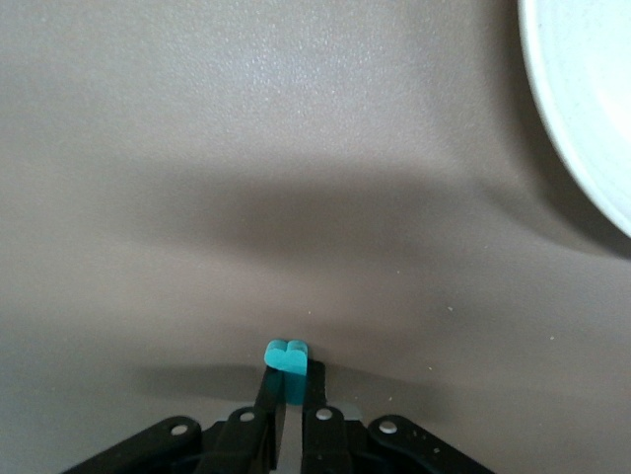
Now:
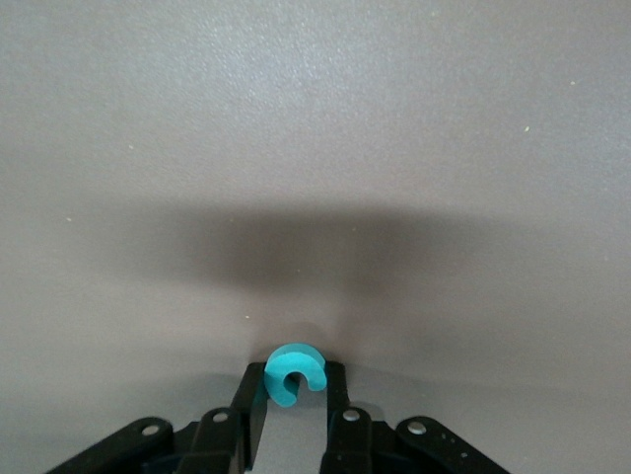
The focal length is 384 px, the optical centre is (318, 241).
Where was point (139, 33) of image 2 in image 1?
[62, 310]
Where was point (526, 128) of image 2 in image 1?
[390, 398]
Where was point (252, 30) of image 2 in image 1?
[156, 315]
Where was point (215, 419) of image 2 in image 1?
on the gripper
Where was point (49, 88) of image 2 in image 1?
out of view
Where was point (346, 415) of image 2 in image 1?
on the gripper
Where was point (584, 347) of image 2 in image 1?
out of view
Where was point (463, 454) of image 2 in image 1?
on the gripper
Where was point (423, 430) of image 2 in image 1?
on the gripper
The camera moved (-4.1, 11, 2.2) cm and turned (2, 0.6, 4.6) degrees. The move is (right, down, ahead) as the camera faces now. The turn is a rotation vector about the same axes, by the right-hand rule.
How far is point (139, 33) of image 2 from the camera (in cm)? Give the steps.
Match in image 1: (62, 310)
Lens distortion: small
Corrected for the turn = (62, 310) rotated by (-2, -0.6, -4.6) degrees = (61, 345)
Shift in y = 345 - 33 = 312 px
Pixels from centre = 345 - 241 = 104 px
Depth = (focal length * move down - pixels from centre * move ahead) / shift = (384 * 11 - 104 * 2.2) / 312 = (4224 - 228.8) / 312 = 3995.2 / 312 = 12.8 cm
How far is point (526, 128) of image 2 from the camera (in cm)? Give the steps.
Match in image 1: (390, 398)
Lens distortion: small
Corrected for the turn = (390, 398) rotated by (-2, -0.6, -4.6) degrees = (400, 407)
Shift in y = 407 - 128 = 279 px
Pixels from centre = 407 - 241 = 166 px
Depth = (focal length * move down - pixels from centre * move ahead) / shift = (384 * 11 - 166 * 2.2) / 279 = (4224 - 365.2) / 279 = 3858.8 / 279 = 13.8 cm
